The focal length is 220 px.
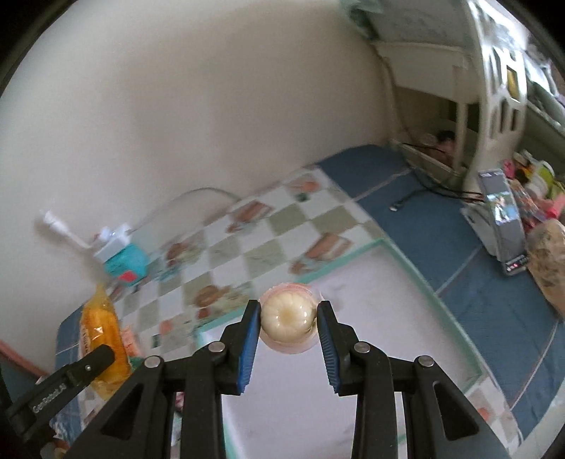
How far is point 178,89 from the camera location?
0.918 ft

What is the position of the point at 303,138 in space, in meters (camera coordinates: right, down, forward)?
(0.040, -0.253, 0.450)

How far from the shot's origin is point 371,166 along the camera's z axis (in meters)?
0.435

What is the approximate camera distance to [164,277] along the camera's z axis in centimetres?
40.9

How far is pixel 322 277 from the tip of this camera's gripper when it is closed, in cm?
17.8

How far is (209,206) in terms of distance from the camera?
47.3 centimetres

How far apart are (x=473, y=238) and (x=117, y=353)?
489mm

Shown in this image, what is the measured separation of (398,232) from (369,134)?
1.100ft

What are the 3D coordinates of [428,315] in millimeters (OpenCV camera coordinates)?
(179, 83, 222)

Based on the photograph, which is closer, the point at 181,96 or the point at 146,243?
the point at 181,96

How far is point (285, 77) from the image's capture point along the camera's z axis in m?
0.338

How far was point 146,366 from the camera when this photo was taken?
5.8 centimetres

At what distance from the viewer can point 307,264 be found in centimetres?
32.8

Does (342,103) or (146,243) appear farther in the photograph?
(146,243)

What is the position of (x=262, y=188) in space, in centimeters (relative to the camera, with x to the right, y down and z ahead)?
(-5.5, -13.7, 47.9)

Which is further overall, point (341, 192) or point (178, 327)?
point (341, 192)

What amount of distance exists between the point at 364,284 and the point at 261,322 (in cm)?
20.8

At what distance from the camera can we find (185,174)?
0.400 metres

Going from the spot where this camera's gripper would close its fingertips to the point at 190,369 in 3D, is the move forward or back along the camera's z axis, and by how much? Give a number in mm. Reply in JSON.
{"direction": "back", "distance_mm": 68}

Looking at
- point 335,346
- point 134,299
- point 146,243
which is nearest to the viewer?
point 335,346

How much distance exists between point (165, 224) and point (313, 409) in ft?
1.542

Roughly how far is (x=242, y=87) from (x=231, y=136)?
107 millimetres

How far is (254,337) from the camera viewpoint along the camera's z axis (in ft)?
0.301

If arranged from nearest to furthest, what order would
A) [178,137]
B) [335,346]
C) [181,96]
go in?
[335,346] < [181,96] < [178,137]

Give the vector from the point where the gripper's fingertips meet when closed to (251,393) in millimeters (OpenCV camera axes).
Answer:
(-45, 145, 99)

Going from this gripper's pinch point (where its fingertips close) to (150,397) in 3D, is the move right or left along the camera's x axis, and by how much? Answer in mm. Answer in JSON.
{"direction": "left", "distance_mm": 43}

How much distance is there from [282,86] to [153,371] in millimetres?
477
